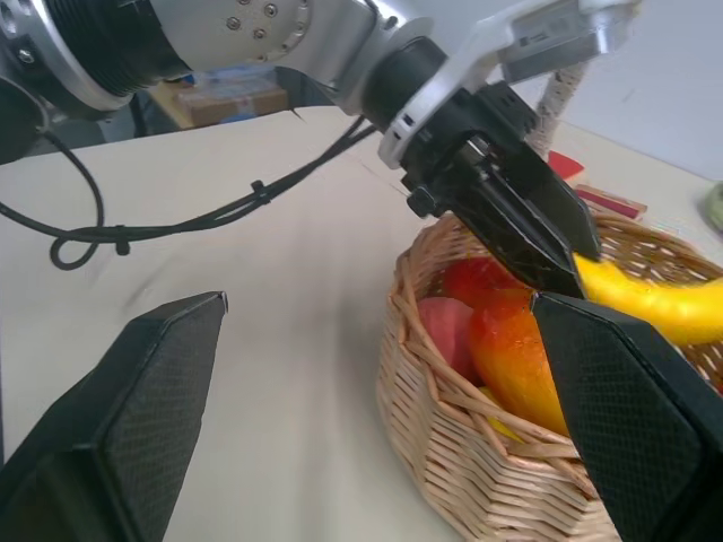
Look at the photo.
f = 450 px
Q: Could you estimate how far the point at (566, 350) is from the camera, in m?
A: 0.088m from the camera.
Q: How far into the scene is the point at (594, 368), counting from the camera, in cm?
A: That's 7.7cm.
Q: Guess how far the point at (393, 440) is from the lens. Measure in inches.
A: That's 10.0in.
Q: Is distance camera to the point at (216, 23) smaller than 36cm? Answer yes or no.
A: yes
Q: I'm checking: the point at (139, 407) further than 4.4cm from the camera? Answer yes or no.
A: yes
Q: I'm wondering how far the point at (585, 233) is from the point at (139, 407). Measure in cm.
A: Around 21.2cm.
